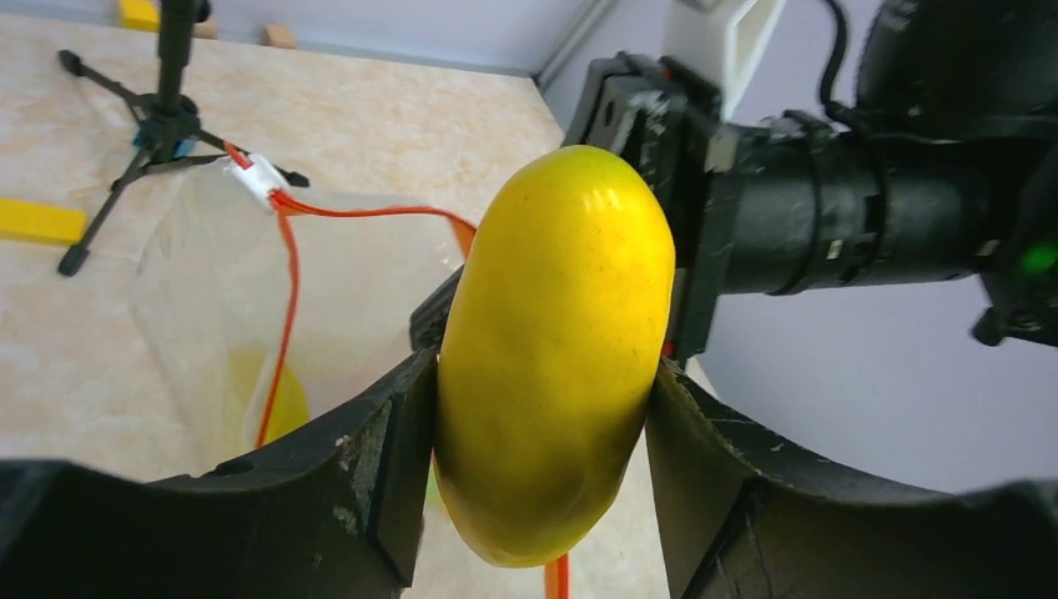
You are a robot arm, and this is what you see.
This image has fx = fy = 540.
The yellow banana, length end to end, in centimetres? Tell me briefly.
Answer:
A ruler laid along the yellow banana would read about 9.8 cm.
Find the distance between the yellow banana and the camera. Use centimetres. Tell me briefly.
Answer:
The yellow banana has a depth from the camera of 10.8 cm.
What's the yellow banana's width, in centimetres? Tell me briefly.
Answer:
The estimated width of the yellow banana is 4.8 cm.
